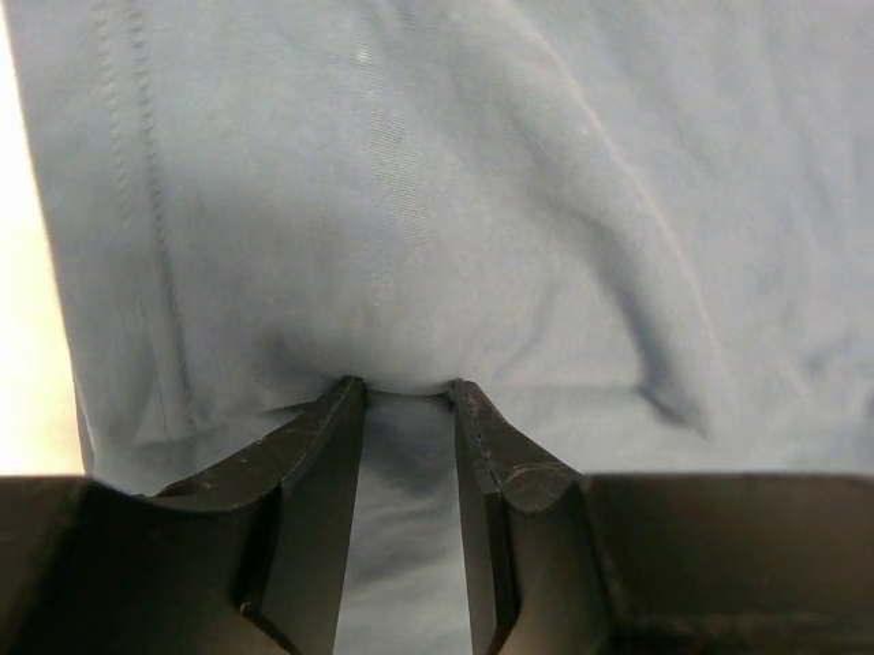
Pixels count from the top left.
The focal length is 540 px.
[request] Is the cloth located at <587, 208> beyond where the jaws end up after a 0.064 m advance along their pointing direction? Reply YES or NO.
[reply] NO
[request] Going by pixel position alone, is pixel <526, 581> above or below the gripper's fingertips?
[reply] below
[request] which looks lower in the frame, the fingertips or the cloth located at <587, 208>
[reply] the fingertips
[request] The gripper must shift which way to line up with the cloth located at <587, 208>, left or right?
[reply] right
